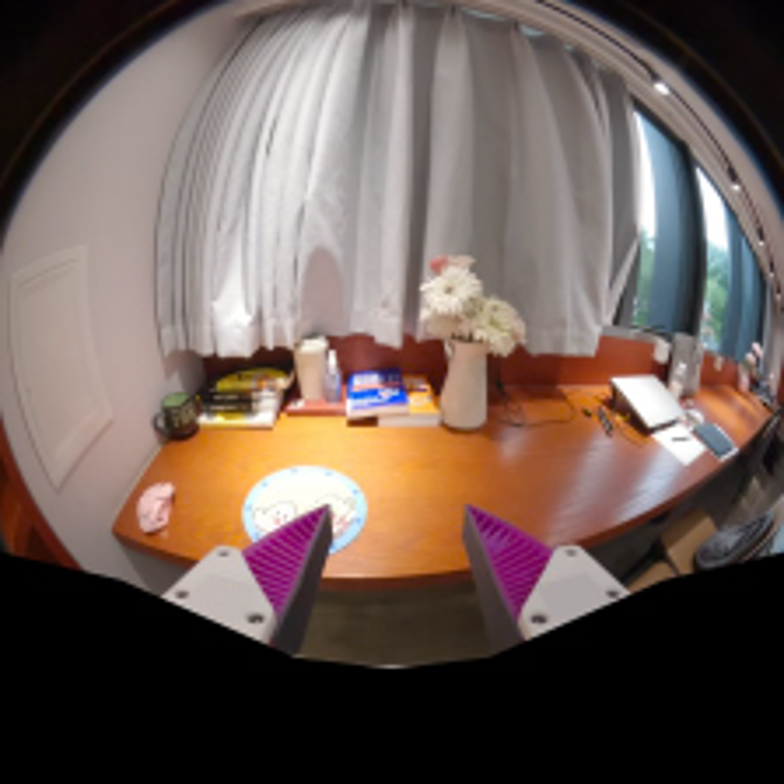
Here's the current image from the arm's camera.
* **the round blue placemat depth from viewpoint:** 514 millimeters
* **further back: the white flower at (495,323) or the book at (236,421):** the book
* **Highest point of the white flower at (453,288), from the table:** 365 millimeters
